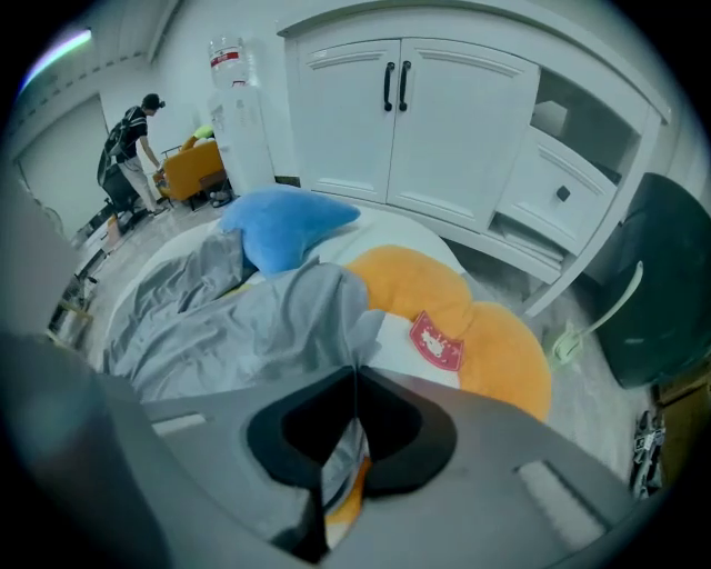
- viewer distance to the blue cushion at (282, 228) (cm): 26.2
- viewer distance to the point at (288, 140) (cm): 90.5
- viewer distance to the orange cushion at (493, 340) (cm): 11.7
